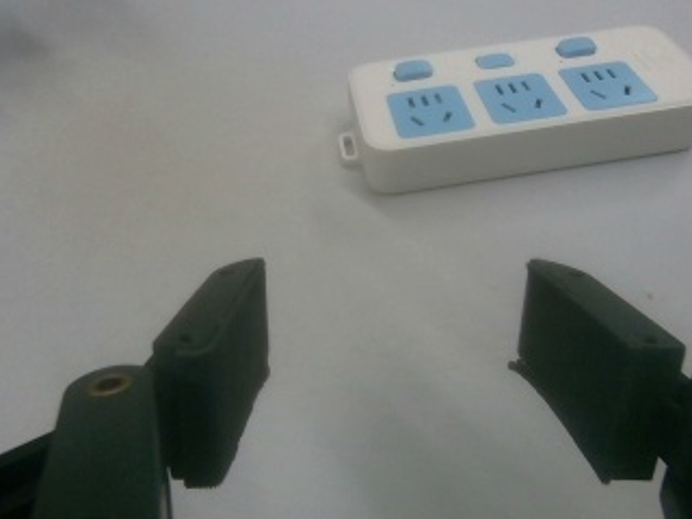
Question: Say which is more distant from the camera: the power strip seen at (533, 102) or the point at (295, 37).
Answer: point at (295, 37)

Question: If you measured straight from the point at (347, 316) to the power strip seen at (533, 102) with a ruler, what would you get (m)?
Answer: 0.129

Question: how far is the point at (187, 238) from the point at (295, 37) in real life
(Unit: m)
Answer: 0.178

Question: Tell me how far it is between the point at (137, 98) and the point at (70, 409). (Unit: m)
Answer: 0.273

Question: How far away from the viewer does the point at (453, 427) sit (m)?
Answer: 0.158

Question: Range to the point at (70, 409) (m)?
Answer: 0.061

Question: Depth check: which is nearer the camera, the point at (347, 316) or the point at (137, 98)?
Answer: point at (347, 316)

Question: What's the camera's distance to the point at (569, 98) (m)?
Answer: 0.212

